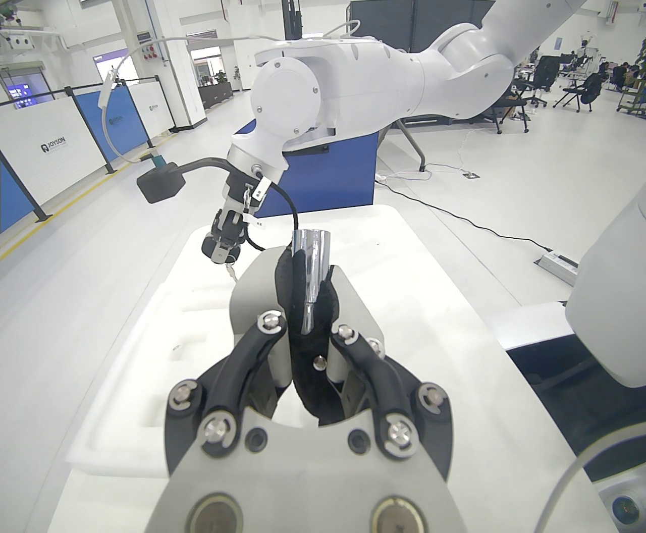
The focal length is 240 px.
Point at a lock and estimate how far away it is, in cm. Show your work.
Location: (311, 275)
Edge pixels: (307, 333), (311, 229)
Size in pixels = √((311 − 307)² + (333 − 229)²) = 104 px
Actual size ≈ 5.2 cm
Distance from the camera = focal length × actual size ÷ size in pixels = 240 × 5.2 ÷ 104 = 12.0 cm
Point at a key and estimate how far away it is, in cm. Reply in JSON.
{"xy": [230, 269], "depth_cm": 41.2}
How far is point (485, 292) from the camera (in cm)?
121.9
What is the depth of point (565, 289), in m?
1.168
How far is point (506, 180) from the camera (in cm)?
214.7
